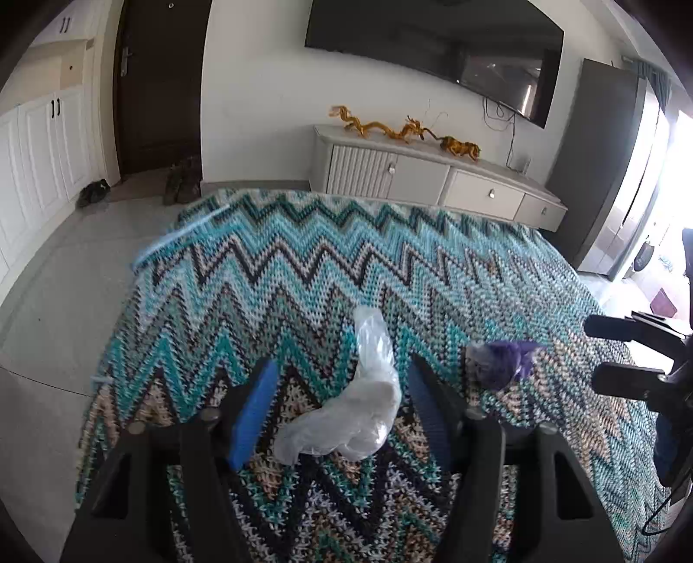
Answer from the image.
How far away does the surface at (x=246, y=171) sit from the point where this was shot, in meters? 1.241 m or so.
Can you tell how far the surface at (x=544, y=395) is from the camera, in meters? Close to 0.159 m.
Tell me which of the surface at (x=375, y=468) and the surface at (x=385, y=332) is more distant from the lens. Probably the surface at (x=385, y=332).
